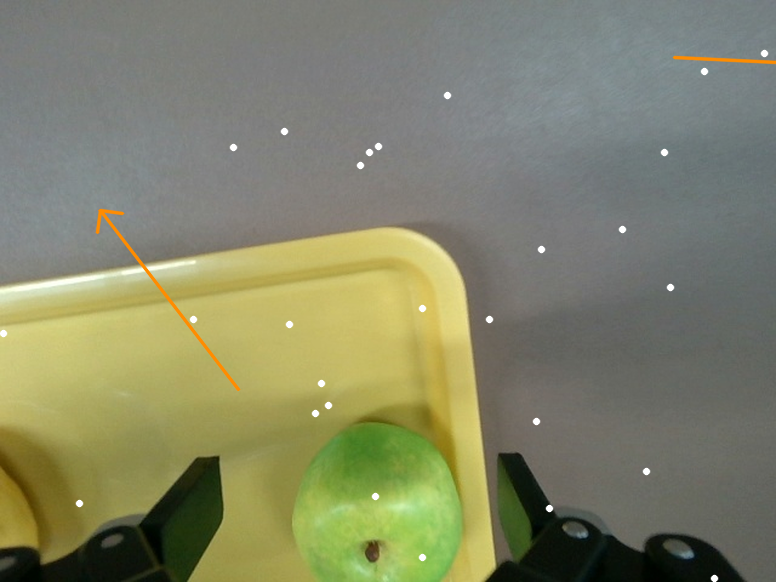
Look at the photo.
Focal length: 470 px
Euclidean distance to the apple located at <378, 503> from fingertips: 1.9 inches.
